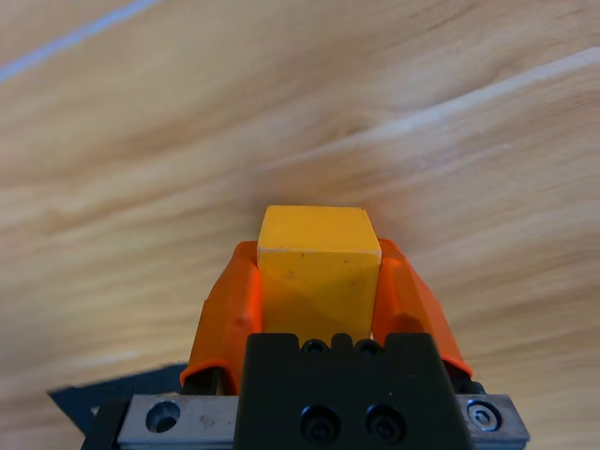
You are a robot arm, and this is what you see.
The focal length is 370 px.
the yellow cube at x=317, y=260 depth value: 11.8 cm.
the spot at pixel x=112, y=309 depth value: 18.6 cm.
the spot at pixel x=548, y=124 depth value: 12.9 cm.
